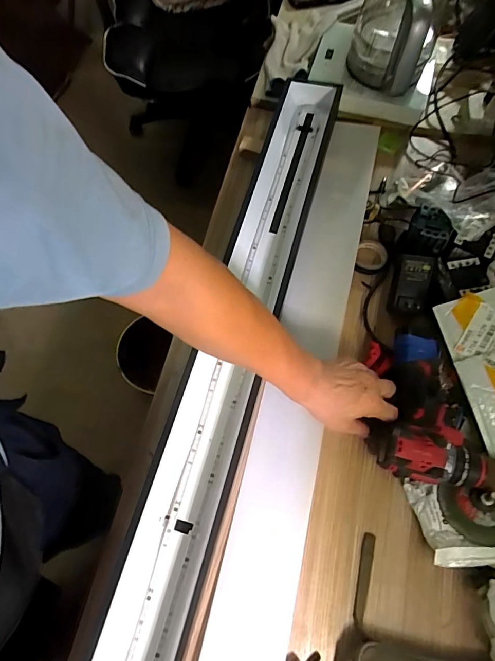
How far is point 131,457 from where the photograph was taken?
1.240m

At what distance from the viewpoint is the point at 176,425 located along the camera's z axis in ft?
1.708

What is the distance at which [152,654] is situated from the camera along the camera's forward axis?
1.465 feet

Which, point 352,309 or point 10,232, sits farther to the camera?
point 352,309

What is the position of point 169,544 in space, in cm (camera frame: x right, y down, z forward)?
(-9.6, 26.2, 48.9)

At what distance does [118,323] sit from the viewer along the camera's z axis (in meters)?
1.264

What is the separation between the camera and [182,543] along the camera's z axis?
491 millimetres

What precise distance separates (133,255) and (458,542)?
19.82 inches

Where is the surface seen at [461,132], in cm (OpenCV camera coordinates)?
(38.7, -35.6, 77.0)

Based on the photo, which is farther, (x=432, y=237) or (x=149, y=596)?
(x=432, y=237)

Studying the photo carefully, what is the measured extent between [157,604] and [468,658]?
1.170ft

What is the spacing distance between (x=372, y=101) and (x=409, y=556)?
728 mm

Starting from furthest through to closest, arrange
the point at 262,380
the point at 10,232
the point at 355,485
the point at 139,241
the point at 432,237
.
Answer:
the point at 432,237
the point at 355,485
the point at 262,380
the point at 139,241
the point at 10,232

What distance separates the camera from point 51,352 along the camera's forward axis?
1.267 meters

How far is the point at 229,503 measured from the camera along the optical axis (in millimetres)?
499

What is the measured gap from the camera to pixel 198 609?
0.471 meters

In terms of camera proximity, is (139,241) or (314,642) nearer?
(139,241)

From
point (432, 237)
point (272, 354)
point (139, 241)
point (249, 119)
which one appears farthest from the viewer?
point (249, 119)

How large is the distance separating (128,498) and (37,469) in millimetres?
808

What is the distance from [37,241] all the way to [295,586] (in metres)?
0.482

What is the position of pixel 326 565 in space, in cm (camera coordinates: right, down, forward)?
(9.9, 29.8, 51.2)

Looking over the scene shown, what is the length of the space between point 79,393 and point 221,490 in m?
0.909

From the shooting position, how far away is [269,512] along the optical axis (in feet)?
1.704
